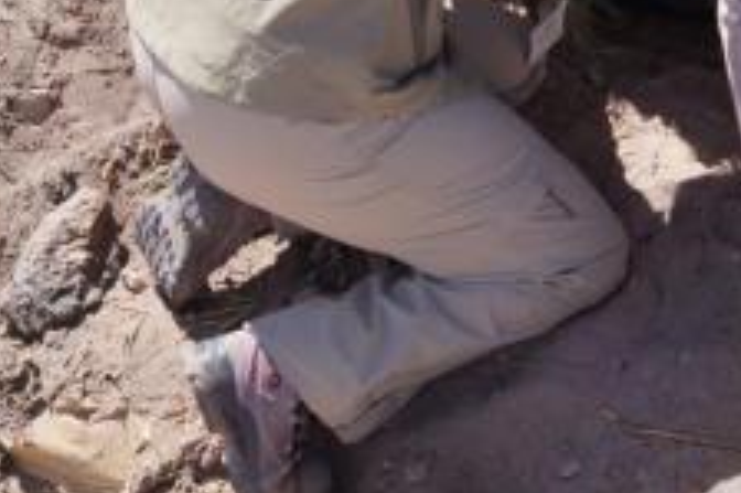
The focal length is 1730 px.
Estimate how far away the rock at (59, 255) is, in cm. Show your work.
Edge pixels: (100, 188), (28, 341)
Physical size ≈ 33.7 cm
Size in pixels = sqrt((100 - 28)^2 + (341 - 188)^2) = 169 px
Distance from the camera = focal length * physical size / size in pixels = 1730 * 33.7 / 169 = 345.0 cm
